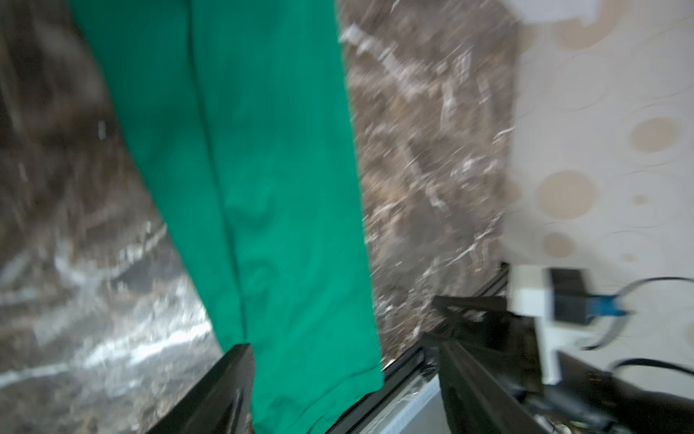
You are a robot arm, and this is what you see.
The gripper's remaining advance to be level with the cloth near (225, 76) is 0.131 m.
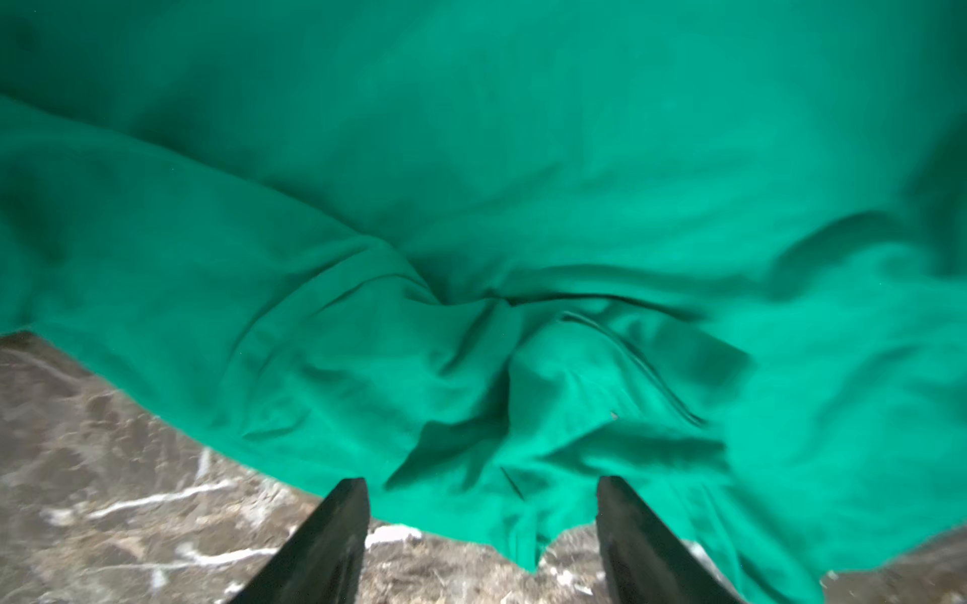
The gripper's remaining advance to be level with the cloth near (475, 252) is 0.058 m.
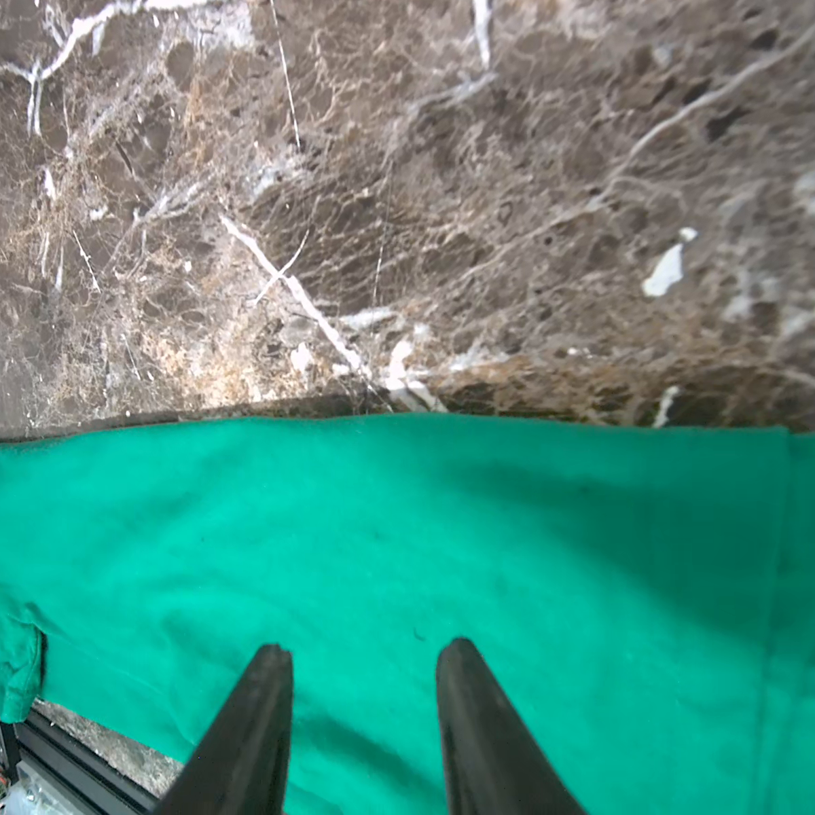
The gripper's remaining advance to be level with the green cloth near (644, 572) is 0.022 m.
